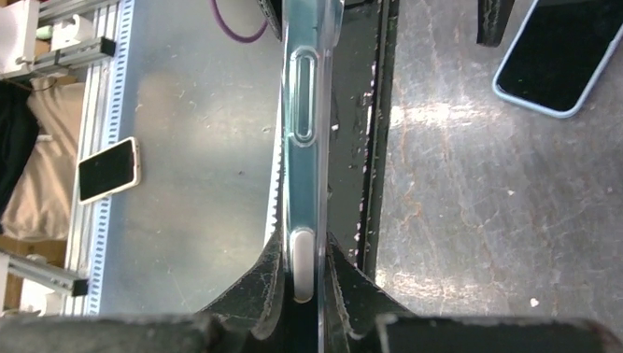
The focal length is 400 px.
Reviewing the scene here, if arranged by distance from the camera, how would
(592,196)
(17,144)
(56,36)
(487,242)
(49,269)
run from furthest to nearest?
(17,144) > (56,36) > (49,269) > (487,242) > (592,196)

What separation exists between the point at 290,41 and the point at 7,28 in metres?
1.01

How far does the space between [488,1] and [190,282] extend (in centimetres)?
54.1

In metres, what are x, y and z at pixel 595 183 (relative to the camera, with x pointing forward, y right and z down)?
(0.333, 0.237, 0.006)

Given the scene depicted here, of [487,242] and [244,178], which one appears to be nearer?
[487,242]

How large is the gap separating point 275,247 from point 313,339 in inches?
1.24

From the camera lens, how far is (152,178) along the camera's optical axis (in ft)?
2.08

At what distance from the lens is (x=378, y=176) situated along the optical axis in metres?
0.44

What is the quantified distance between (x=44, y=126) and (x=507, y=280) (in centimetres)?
104.8

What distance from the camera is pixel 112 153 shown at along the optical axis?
26.66 inches

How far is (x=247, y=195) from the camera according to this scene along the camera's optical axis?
1.730 feet

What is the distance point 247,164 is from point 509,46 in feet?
1.07

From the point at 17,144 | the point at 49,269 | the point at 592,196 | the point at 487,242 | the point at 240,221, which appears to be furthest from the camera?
the point at 17,144

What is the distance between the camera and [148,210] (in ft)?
2.07

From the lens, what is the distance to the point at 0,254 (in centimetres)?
81.2

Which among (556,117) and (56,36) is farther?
(56,36)

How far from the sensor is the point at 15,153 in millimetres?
924

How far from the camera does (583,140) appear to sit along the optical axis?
0.34m

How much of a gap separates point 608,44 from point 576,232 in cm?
15.8

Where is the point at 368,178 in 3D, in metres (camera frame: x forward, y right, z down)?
(0.443, 0.062, 0.003)

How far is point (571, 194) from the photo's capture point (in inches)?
13.45

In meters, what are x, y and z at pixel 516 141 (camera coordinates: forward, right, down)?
(0.369, 0.188, -0.032)

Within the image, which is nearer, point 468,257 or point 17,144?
point 468,257
